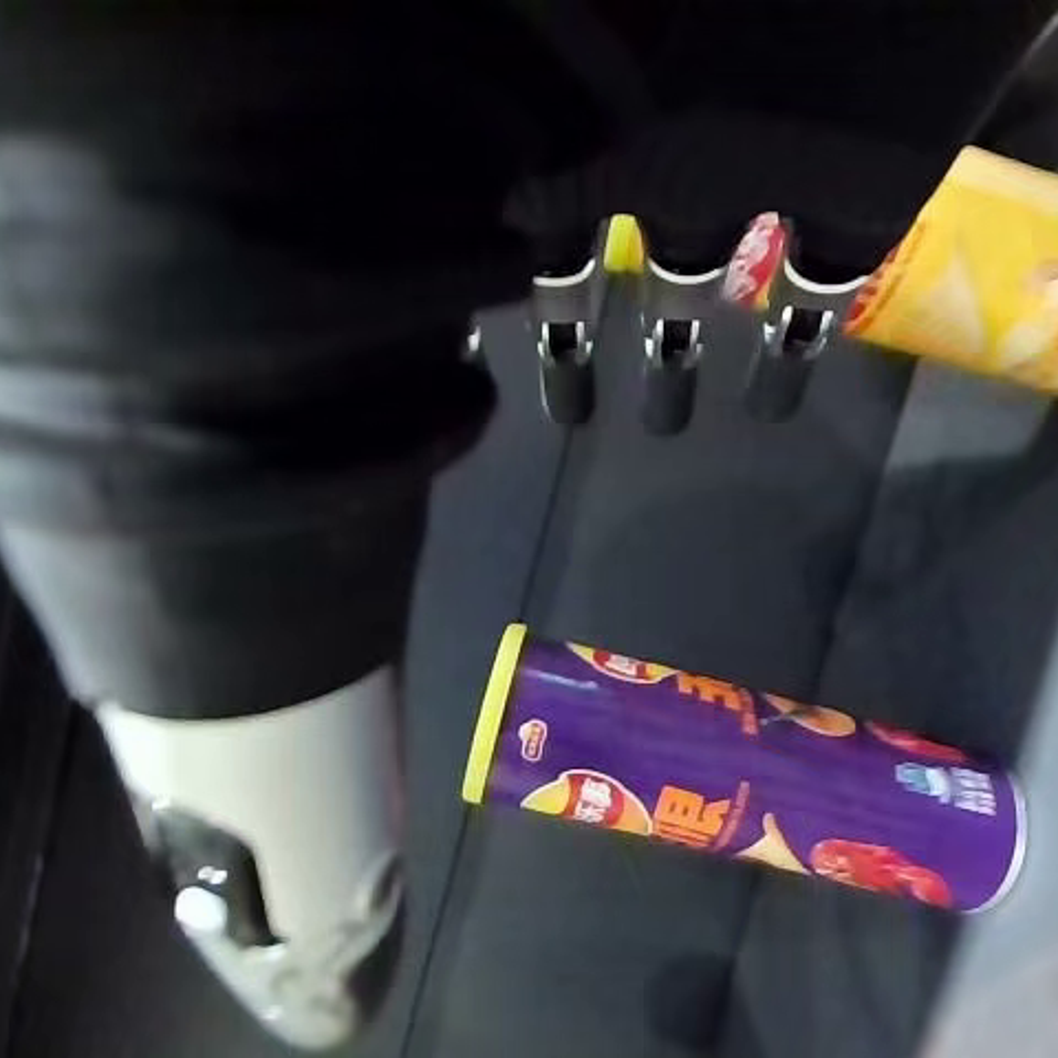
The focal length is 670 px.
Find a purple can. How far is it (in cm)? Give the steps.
Location: (609, 739)
Edges: (480, 710), (1021, 855)
Apparent size = √((1021 - 480)² + (855 - 710)²) = 560 px
True size ≈ 18.9 cm
Distance = focal length × true size / apparent size = 670 × 18.9 / 560 = 22.6 cm
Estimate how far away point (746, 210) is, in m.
0.073
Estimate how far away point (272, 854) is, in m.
0.073
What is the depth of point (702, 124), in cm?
6.2
